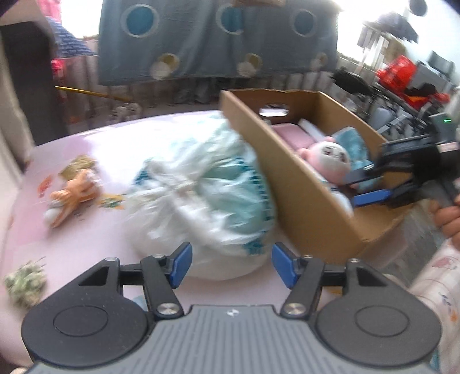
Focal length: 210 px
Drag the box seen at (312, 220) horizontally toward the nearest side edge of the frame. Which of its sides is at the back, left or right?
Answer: left
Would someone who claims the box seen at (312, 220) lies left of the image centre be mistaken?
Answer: yes
